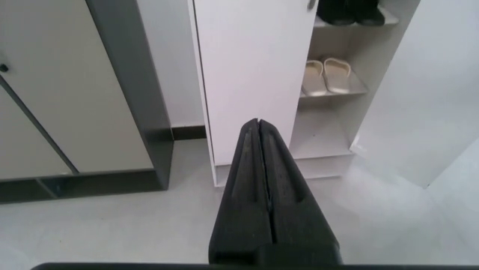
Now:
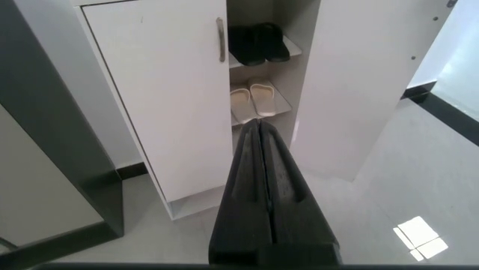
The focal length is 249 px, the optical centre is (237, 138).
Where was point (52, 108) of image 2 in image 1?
[132, 44]
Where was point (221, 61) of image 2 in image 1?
[309, 8]
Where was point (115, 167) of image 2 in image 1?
[171, 125]
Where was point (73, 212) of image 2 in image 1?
[130, 151]
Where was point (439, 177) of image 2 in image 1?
out of view
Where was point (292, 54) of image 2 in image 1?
[387, 21]
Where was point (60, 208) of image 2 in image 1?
[119, 143]
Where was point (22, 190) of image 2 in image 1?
[93, 115]
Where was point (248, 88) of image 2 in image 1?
[322, 61]
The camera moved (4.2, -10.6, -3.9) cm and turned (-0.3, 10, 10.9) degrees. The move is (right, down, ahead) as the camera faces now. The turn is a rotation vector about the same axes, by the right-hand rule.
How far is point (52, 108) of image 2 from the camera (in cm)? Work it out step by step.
Match in image 1: (132, 44)
Lens distortion: small
Corrected for the turn = (132, 44) rotated by (0.3, -10, -10.9) degrees = (58, 61)
Shift in y = 61 - 108 = -47 px
Pixels from centre = 61 - 138 = -77 px
Depth = (focal length * move down - pixels from centre * move ahead) / shift = (249 * (-10.6) - (-77) * (-3.9)) / (-47) = (-2639.4 - 300.3) / (-47) = -2939.7 / (-47) = 62.5 cm
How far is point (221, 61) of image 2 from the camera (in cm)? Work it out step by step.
Match in image 1: (309, 8)
Lens distortion: small
Corrected for the turn = (309, 8) rotated by (0.3, -10, -10.9) degrees = (239, 3)
Shift in y = 3 - 61 = -58 px
Pixels from centre = 3 - 138 = -135 px
Depth = (focal length * move down - pixels from centre * move ahead) / shift = (249 * (-10.6) - (-135) * (-3.9)) / (-58) = (-2639.4 - 526.5) / (-58) = -3165.9 / (-58) = 54.6 cm
